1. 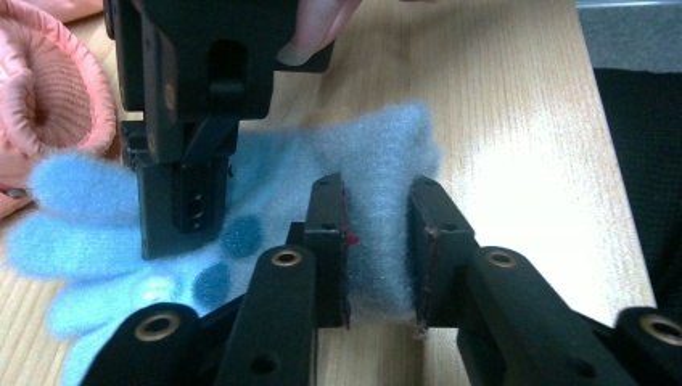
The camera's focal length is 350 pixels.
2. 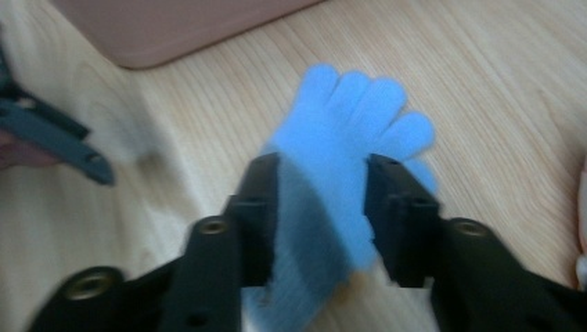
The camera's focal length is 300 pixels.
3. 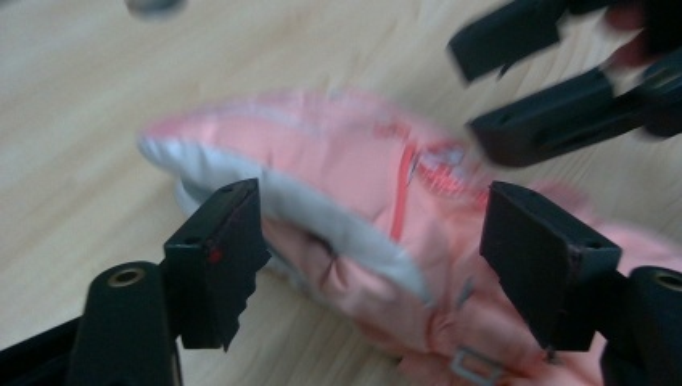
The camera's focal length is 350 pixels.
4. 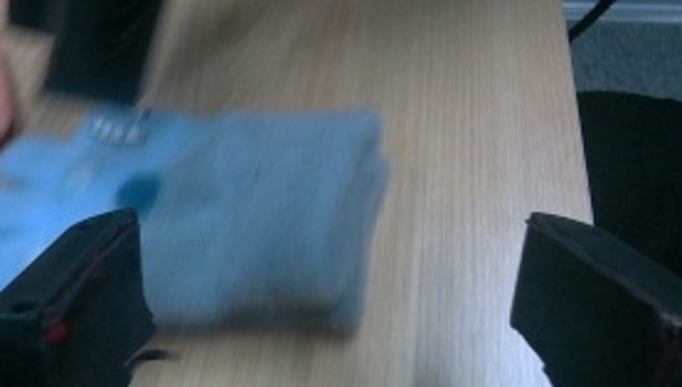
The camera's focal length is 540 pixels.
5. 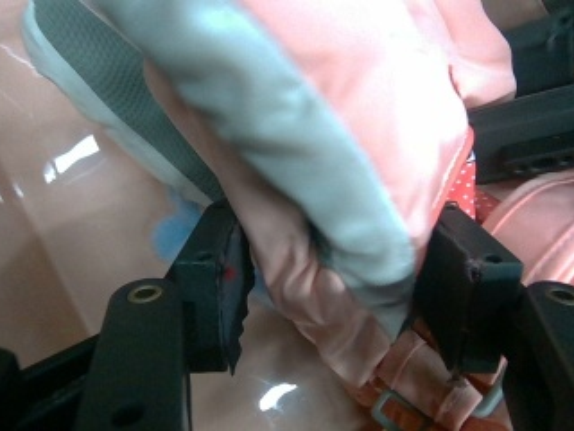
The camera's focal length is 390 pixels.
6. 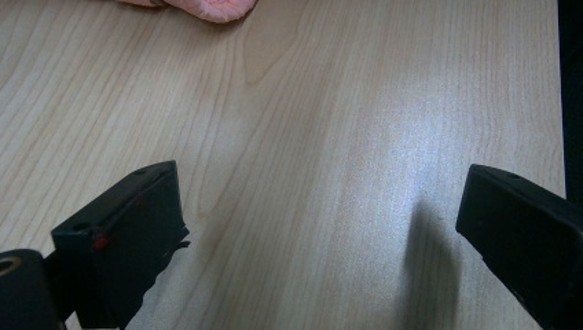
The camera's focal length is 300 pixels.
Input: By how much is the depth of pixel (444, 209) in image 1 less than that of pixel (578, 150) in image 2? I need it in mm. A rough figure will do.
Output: 78 millimetres
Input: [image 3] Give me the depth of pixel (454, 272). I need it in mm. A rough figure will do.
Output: 103 millimetres
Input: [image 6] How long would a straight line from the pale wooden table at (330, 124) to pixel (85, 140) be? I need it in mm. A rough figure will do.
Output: 101 millimetres
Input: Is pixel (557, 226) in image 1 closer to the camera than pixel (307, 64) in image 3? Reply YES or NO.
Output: YES
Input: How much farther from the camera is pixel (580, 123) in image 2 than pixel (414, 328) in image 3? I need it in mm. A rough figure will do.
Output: 48 millimetres
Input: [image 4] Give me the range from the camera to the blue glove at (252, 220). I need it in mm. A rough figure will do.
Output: 146 millimetres
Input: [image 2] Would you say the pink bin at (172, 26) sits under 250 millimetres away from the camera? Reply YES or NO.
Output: YES
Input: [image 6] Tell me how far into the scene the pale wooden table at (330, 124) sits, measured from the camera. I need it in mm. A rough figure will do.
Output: 121 millimetres
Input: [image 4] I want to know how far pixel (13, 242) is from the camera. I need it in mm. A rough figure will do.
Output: 147 millimetres
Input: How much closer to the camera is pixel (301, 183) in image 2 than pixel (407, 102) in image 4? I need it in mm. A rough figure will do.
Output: 65 millimetres
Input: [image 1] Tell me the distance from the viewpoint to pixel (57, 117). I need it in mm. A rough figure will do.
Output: 139 millimetres
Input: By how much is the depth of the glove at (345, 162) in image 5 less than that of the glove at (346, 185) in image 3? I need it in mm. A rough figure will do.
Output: 38 millimetres
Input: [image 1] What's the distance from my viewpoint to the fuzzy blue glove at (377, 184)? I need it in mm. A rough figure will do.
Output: 91 millimetres
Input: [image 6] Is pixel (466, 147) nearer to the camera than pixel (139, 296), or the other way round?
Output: pixel (139, 296)
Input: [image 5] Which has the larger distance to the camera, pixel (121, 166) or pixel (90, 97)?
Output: pixel (121, 166)
